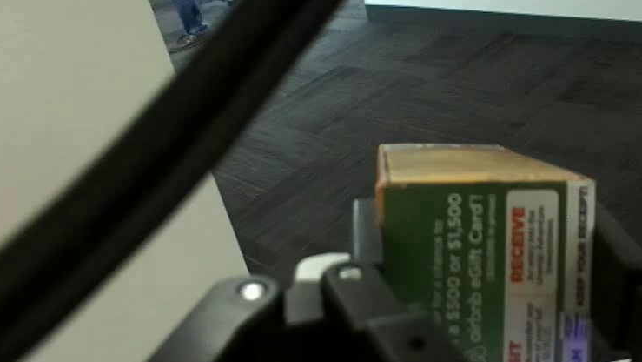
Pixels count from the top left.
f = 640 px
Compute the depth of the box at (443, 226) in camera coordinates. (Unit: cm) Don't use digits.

fifteen centimetres

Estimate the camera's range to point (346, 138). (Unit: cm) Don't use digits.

two hundred fifty-three centimetres

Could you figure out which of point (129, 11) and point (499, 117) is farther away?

point (499, 117)

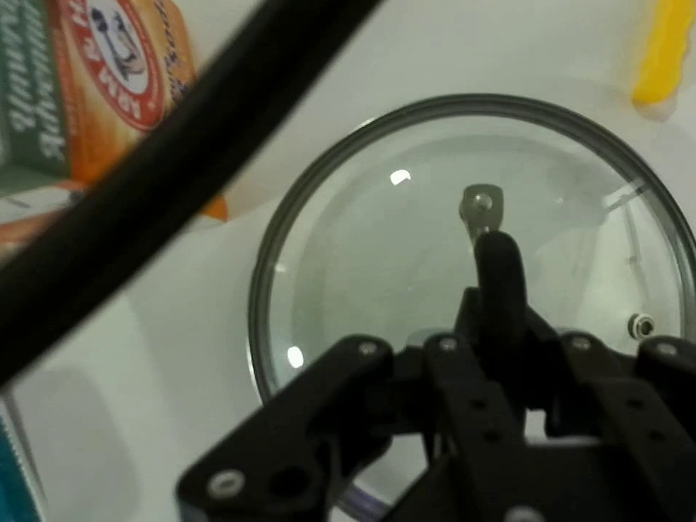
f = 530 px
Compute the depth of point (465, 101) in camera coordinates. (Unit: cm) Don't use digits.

twenty centimetres

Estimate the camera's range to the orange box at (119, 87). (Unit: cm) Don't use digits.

fifteen centimetres

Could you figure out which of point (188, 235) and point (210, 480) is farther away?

point (188, 235)

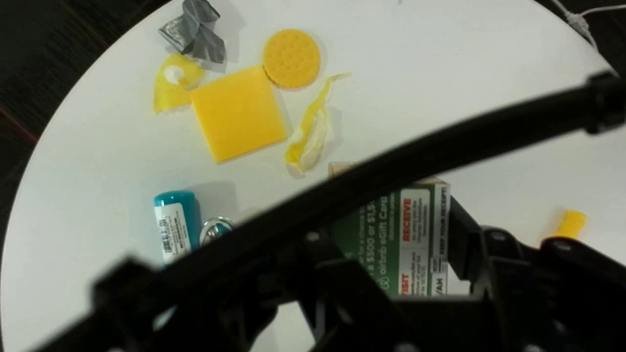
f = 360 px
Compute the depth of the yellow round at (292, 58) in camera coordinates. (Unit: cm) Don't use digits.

thirty centimetres

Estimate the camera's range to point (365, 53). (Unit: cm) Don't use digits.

thirty centimetres

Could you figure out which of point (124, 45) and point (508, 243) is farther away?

point (124, 45)

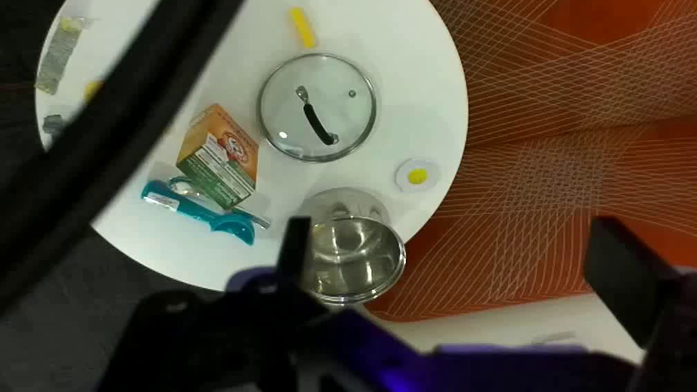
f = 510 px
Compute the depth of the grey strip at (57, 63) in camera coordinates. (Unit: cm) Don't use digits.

sixty-four centimetres

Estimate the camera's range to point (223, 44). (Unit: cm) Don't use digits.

sixty-five centimetres

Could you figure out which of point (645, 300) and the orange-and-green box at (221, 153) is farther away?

the orange-and-green box at (221, 153)

